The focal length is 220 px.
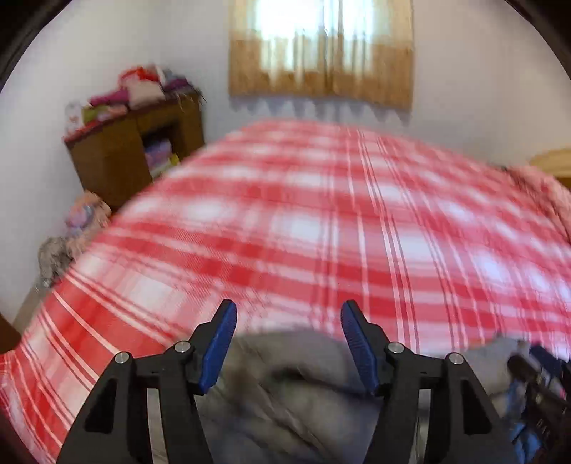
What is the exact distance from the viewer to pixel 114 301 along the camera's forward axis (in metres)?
0.203

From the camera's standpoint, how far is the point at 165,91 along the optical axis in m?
1.378

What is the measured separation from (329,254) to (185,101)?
206.0 cm

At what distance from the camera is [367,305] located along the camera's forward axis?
0.699 feet

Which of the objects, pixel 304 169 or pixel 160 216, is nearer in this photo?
pixel 160 216

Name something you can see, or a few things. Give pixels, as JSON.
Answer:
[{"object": "jacket", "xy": [286, 386]}]

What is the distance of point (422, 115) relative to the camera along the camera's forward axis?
1.285 meters

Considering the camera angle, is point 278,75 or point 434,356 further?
point 278,75

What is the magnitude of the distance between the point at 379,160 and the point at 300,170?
0.833 feet

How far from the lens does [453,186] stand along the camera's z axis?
45.9 centimetres

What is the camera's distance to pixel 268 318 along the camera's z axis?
204mm

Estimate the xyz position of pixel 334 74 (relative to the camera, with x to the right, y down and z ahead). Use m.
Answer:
(0.354, -1.266, 1.255)

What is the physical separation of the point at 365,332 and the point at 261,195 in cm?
32.3

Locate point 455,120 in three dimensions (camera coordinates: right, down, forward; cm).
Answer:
(137.0, -101.9, 118.7)

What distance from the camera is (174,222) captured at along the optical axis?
1.044ft

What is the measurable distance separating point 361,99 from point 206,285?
1712 mm

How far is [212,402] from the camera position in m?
0.127

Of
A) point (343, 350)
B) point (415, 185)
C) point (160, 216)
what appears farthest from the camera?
point (415, 185)
